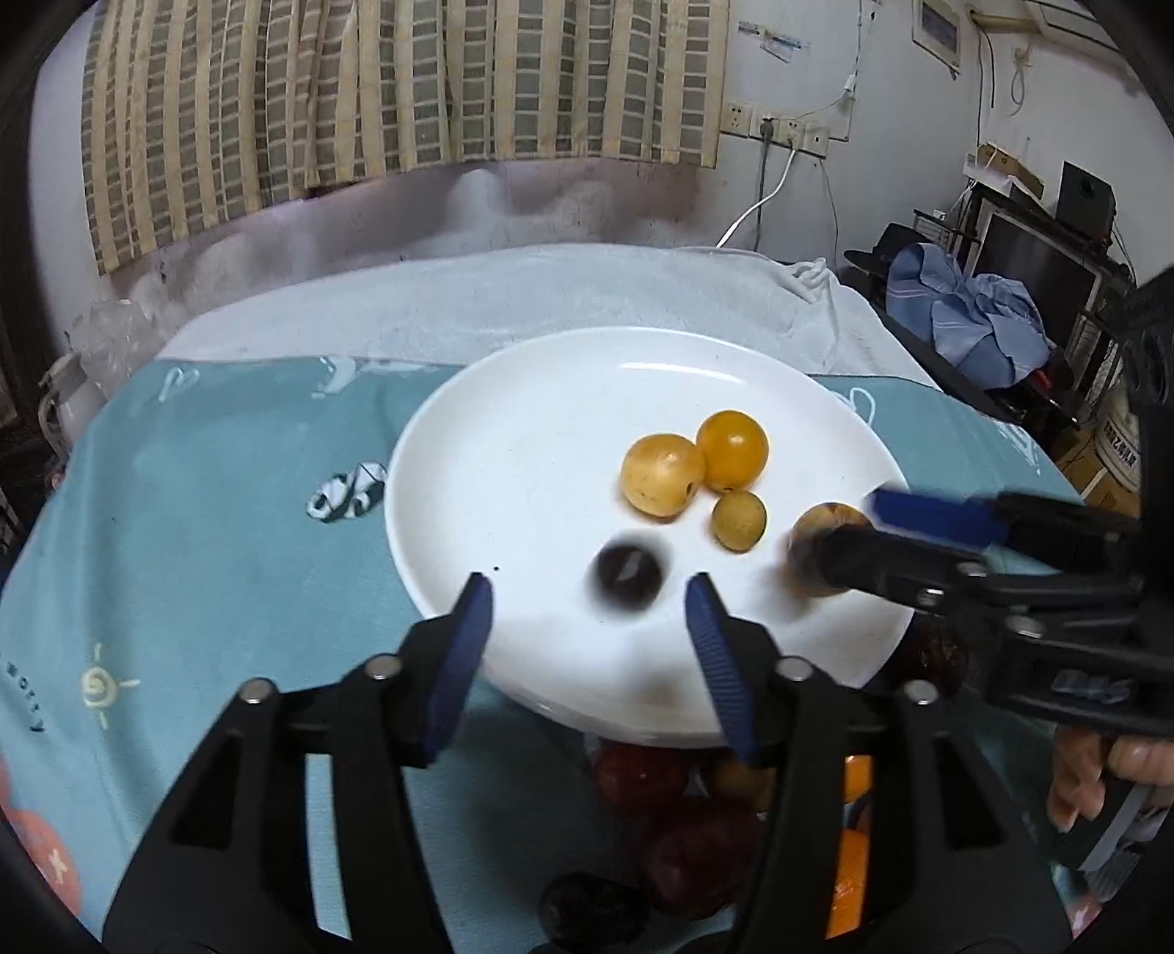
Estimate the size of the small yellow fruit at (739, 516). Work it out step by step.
Actual span ≈ 2.6 cm
Opposite edges: (725, 546), (752, 493)
Apparent span = √((752 − 725)² + (546 − 493)²) = 59 px
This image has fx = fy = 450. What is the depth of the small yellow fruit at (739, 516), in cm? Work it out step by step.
Depth = focal length × actual span / apparent span = 450 × 2.6 / 59 = 19.8 cm
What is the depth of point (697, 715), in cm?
12.8
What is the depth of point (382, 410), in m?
0.26
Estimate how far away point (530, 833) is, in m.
0.11
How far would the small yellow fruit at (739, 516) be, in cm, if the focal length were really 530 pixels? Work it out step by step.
Depth = focal length × actual span / apparent span = 530 × 2.6 / 59 = 23.4 cm
